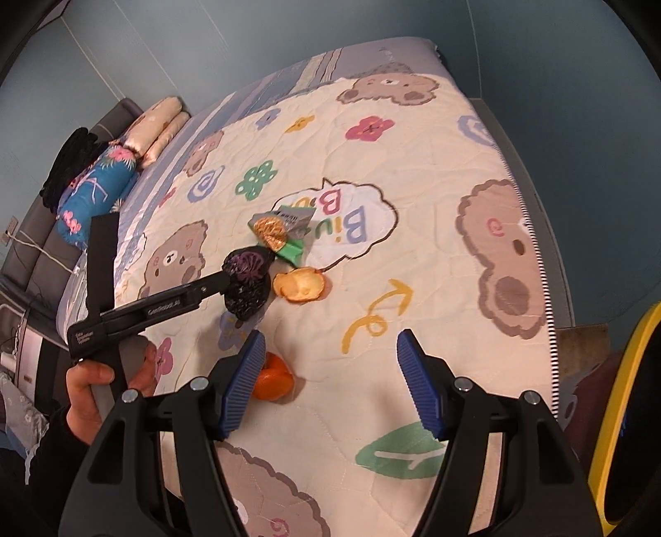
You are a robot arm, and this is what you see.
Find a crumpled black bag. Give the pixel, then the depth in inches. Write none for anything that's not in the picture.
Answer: [247, 285], 11 inches
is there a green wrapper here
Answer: Yes
